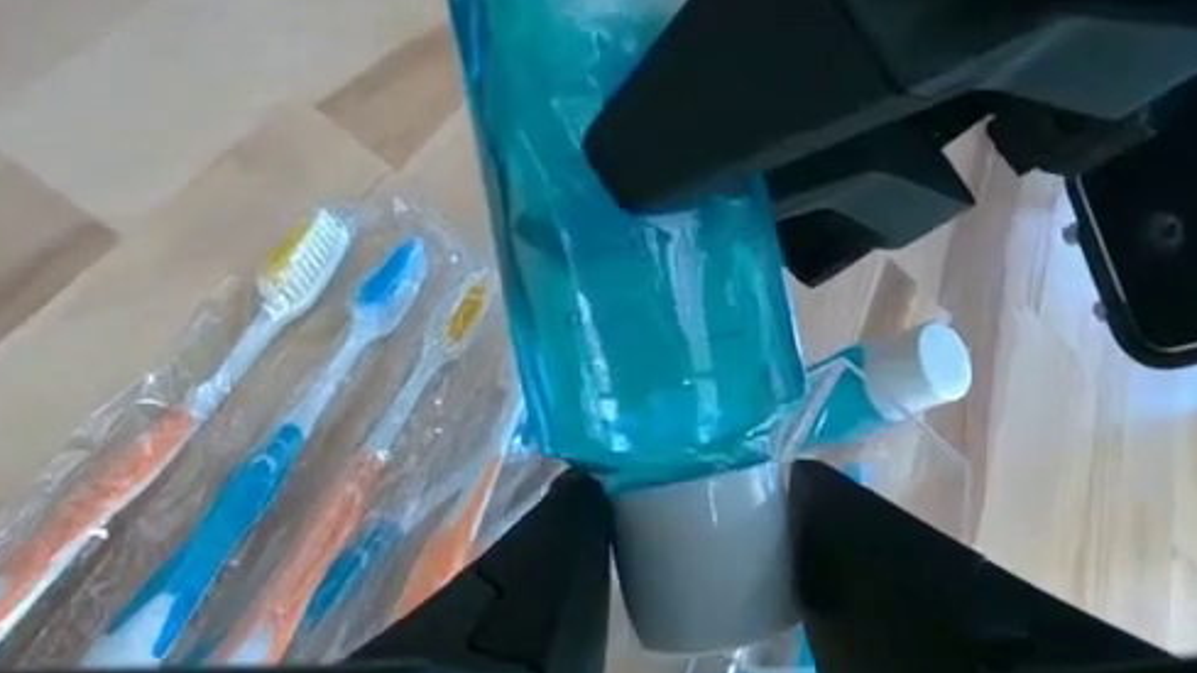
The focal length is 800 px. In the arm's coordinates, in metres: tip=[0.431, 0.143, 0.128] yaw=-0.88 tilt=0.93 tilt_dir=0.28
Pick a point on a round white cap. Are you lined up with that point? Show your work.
Round white cap: pixel (703, 542)
Where the gripper would land if lowered straight down: (447, 613)
Error right in the image ≈ -0.012 m, ignoring height (the point only appears right of the landing spot because of the viewpoint)
Error up in the image ≈ -0.012 m, ignoring height (the point only appears above the landing spot because of the viewpoint)
Image right, in the arm's axes = (cos(yaw), sin(yaw)) = (cos(-0.88), sin(-0.88)) = (0.637, -0.771)
Image up, in the arm's axes = (-sin(yaw), cos(yaw)) = (0.771, 0.637)
Move = error right · image right + error up · image up = -0.012 · (0.637, -0.771) + (-0.012) · (0.771, 0.637) = (-0.017, 0.002) m
New position = tip + move = (0.431, 0.143) + (-0.017, 0.002) = (0.414, 0.145) m
Distance to move = √((-0.017)² + 0.002²) = 0.017 m
Lined up (within 0.02 m)? 0.017 < 0.02, so yes
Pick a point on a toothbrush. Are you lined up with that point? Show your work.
Toothbrush: pixel (138, 639)
Where the gripper would land if lowered straight down: (447, 613)
Error right in the image ≈ -0.068 m
Error up in the image ≈ -0.012 m
Image right, in the arm's axes = (cos(yaw), sin(yaw)) = (cos(-0.88), sin(-0.88)) = (0.637, -0.771)
Image up, in the arm's axes = (-sin(yaw), cos(yaw)) = (0.771, 0.637)
Move = error right · image right + error up · image up = -0.068 · (0.637, -0.771) + (-0.012) · (0.771, 0.637) = (-0.053, 0.045) m
New position = tip + move = (0.431, 0.143) + (-0.053, 0.045) = (0.378, 0.188) m
Distance to move = √((-0.053)² + 0.045²) = 0.070 m
Lined up (within 0.02 m)? 0.070 ≥ 0.02, so no
